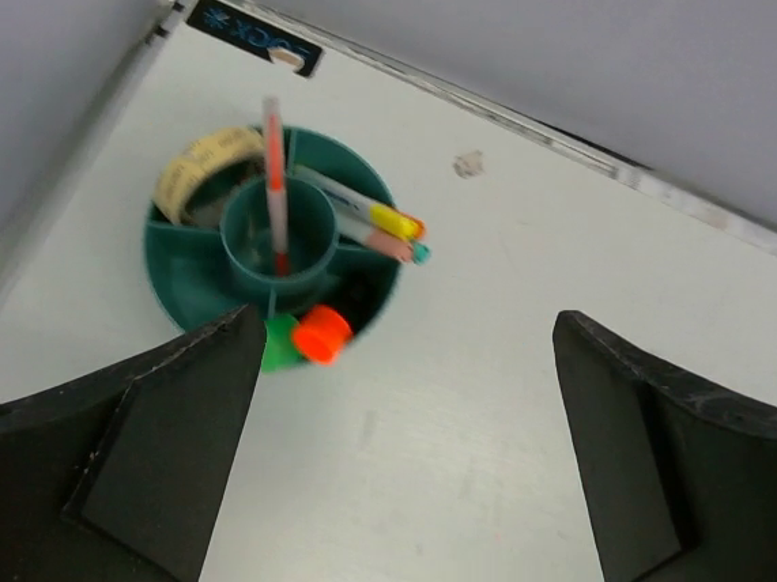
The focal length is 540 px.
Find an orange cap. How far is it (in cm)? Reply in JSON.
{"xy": [321, 333], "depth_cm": 28.7}
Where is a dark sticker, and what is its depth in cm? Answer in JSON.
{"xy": [215, 18], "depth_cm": 44.0}
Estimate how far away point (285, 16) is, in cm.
47.0
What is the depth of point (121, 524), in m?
0.084
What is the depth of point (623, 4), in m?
0.375
